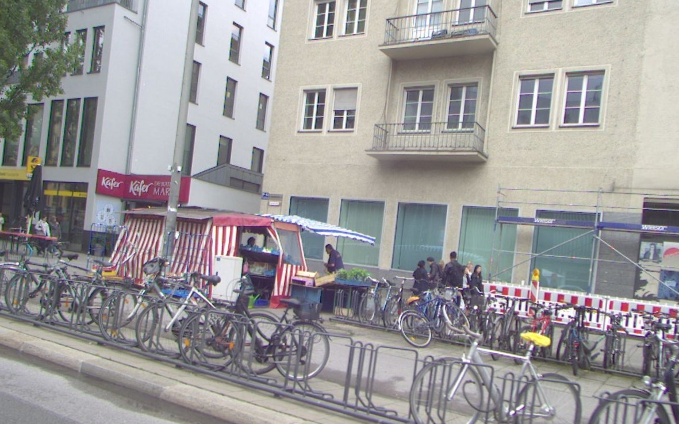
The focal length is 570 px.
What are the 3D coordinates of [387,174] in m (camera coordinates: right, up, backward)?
(1.91, 1.41, -22.45)

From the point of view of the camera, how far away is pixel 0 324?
294 inches

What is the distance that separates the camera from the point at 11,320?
315 inches

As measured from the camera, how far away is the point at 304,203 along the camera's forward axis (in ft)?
81.8

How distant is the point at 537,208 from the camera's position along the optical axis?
757 inches

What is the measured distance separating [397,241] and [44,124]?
2192cm

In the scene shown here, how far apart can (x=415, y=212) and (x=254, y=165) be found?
66.1 feet

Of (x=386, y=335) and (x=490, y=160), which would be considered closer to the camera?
(x=386, y=335)

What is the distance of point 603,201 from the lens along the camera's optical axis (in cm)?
1822

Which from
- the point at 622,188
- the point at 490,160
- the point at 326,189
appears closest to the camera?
the point at 622,188

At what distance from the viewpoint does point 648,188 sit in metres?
17.6

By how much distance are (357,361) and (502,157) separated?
13764 mm

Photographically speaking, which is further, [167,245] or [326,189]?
[326,189]

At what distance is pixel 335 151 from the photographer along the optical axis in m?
23.9

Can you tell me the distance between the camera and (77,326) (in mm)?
7411

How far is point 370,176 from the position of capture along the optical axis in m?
22.9

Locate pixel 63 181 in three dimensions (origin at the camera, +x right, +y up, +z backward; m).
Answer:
(-14.72, 1.54, -30.54)

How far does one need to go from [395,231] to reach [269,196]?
255 inches

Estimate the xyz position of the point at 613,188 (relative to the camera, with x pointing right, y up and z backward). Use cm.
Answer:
(871, 71, -1813)

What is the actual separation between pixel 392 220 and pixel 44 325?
15.8m

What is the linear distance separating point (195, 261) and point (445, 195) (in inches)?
407

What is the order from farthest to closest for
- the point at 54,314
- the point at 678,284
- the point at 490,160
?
the point at 490,160
the point at 678,284
the point at 54,314

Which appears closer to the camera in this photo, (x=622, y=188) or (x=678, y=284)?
(x=678, y=284)
